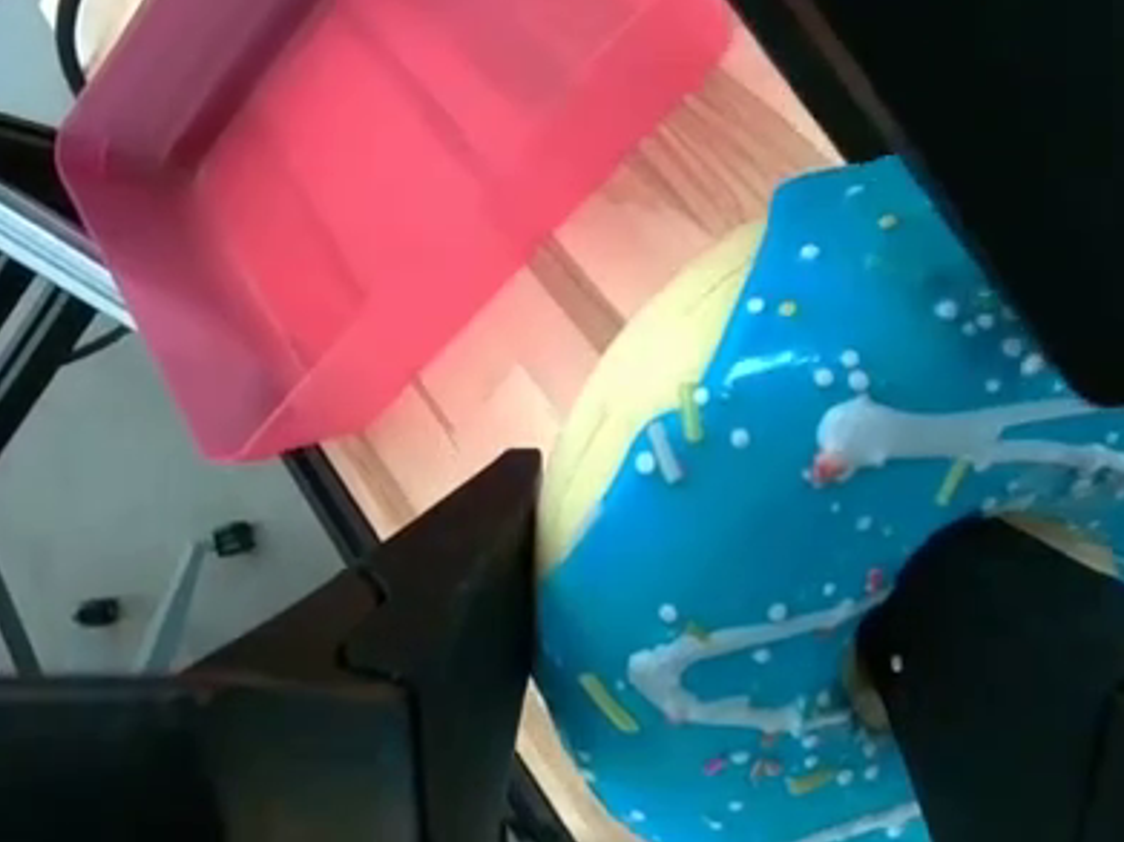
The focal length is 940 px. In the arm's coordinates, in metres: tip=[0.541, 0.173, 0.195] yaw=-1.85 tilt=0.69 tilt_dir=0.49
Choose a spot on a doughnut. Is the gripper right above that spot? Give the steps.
Doughnut: at (895, 501)
Where the gripper would land: (698, 490)
Gap right in the picture ~ 0.028 m
Gap up in the picture ~ 0.001 m
Picture right, in the arm's axes = (cos(yaw), sin(yaw)) = (cos(-1.85), sin(-1.85)) = (-0.276, -0.961)
Picture up, in the arm's axes = (-sin(yaw), cos(yaw)) = (0.961, -0.276)
Move = gap right * picture right + gap up * picture up = 0.028 * (-0.276, -0.961) + 0.001 * (0.961, -0.276) = (-0.007, -0.027) m
Goal = tip + move = (0.541, 0.173) + (-0.007, -0.027) = (0.534, 0.146) m
Distance to move = sqrt((-0.007)**2 + (-0.027)**2) = 0.028 m
Lined up (within 0.02 m)? 0.028 >= 0.02, so no
